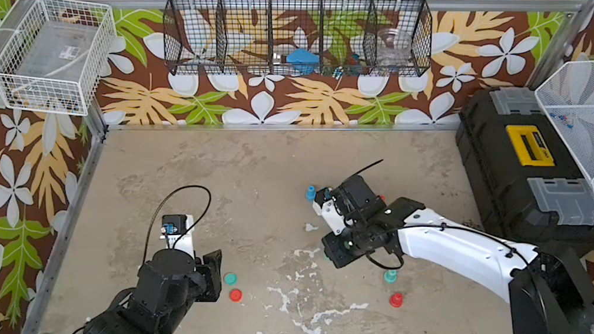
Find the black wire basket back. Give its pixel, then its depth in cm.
(305, 28), 100.5 cm
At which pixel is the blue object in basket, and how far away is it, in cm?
(303, 59), 96.5 cm
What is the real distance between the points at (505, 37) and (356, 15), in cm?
38.8
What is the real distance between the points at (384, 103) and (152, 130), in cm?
67.5
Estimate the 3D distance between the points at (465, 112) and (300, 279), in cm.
59.8
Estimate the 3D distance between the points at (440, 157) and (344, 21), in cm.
46.1
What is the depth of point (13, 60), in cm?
82.3
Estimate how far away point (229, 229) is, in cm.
102.7
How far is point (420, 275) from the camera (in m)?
0.95
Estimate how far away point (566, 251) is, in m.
0.50
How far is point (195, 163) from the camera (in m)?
1.16
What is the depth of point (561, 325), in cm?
46.9
